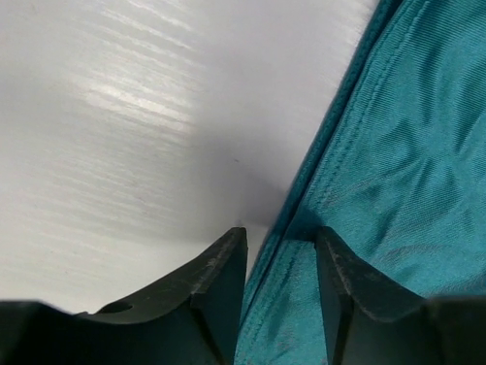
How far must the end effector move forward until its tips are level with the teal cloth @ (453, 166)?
1.7 centimetres.
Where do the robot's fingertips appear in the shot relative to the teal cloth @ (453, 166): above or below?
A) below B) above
A
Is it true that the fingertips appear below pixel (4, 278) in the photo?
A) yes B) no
B
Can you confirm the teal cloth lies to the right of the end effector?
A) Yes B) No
A
